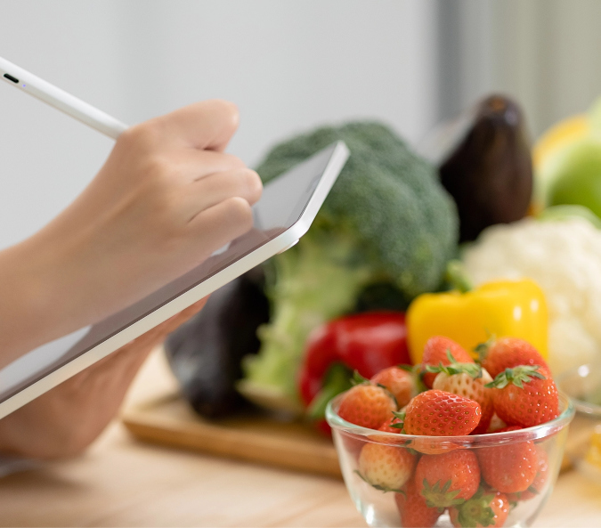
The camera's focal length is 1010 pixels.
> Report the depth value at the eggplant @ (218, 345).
27 inches
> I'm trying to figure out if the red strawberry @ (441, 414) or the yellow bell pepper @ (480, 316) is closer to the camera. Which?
the red strawberry
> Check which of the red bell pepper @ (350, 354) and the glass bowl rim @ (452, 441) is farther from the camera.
the red bell pepper
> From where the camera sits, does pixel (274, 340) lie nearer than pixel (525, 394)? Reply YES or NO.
NO
